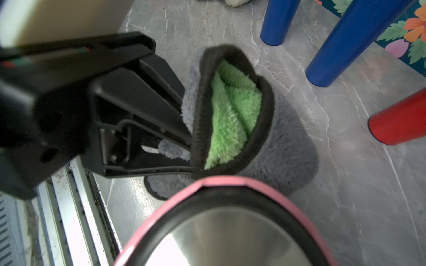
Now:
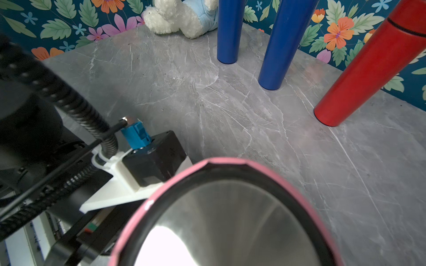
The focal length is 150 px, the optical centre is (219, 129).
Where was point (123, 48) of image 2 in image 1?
[158, 13]
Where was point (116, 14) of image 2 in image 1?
out of view
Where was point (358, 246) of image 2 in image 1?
out of view
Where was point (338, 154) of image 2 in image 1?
[388, 179]
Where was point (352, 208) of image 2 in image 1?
[391, 245]
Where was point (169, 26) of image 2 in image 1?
out of view
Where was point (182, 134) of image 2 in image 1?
hidden
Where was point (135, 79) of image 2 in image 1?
[169, 53]
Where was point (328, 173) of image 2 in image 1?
[370, 200]
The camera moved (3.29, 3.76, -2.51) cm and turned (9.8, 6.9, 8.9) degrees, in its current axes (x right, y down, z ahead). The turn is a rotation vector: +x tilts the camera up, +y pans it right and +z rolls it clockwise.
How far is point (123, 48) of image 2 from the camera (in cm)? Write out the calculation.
In image 1: (158, 13)
Lens distortion: small, but non-square pixels can throw off triangulation
Estimated depth ≈ 46.1 cm
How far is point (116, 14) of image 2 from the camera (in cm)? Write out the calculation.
In image 1: out of view, so can't triangulate
Estimated depth ≈ 53.3 cm
